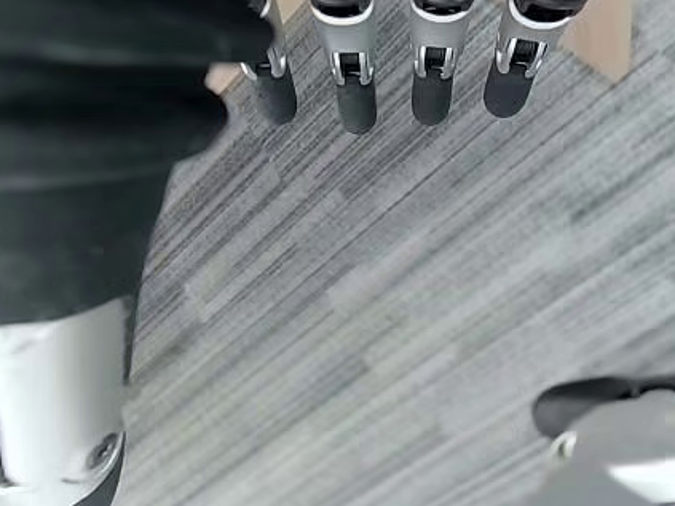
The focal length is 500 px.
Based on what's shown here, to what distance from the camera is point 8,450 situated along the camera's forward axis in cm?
8.0

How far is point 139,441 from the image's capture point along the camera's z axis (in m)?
0.897

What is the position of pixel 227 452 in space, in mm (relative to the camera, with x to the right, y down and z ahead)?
(-172, 310, 801)

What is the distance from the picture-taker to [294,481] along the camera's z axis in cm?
74.3

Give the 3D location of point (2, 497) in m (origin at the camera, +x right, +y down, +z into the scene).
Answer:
(-0.060, 0.044, 0.092)

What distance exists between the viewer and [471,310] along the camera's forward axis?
62.1 cm

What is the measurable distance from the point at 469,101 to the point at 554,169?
0.440 ft

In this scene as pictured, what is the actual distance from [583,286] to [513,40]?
1.607 feet

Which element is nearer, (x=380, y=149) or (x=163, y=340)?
(x=380, y=149)

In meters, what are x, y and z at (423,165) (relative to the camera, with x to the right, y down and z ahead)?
(0.112, -0.115, 0.648)

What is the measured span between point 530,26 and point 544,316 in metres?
0.508

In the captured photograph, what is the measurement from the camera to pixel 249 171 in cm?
78.4

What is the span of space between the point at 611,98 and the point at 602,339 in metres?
0.265

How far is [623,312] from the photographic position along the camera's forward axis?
0.548 metres

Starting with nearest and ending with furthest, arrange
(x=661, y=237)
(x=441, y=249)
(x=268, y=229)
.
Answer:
1. (x=661, y=237)
2. (x=441, y=249)
3. (x=268, y=229)

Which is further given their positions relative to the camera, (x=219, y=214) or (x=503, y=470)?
(x=219, y=214)

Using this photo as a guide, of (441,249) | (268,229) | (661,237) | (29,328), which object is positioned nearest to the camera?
(29,328)

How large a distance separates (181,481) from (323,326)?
382 millimetres

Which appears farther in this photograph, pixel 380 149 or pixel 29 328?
pixel 380 149

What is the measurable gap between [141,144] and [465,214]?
59.7 cm

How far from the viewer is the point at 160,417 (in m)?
0.872

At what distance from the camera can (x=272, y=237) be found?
76.1 centimetres

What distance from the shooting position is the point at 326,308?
2.351 feet
